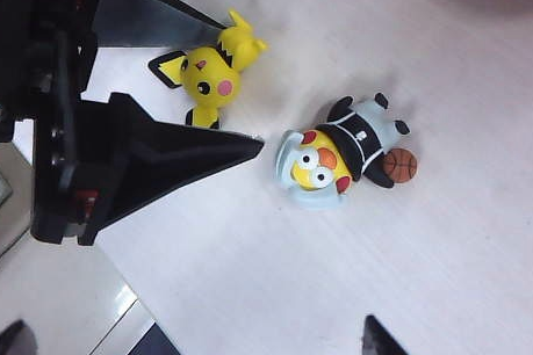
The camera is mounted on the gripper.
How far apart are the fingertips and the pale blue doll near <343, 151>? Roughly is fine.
About 6 inches
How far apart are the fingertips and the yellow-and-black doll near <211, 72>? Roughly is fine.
About 7 inches
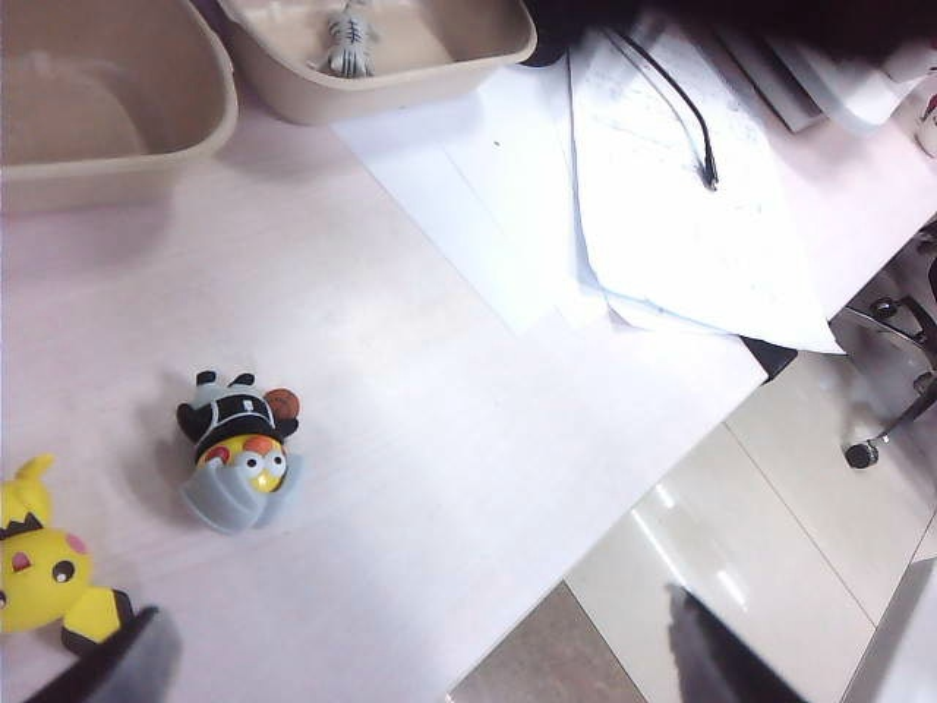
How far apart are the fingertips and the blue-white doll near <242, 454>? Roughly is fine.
About 6 inches
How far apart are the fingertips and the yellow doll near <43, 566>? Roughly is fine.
About 6 inches
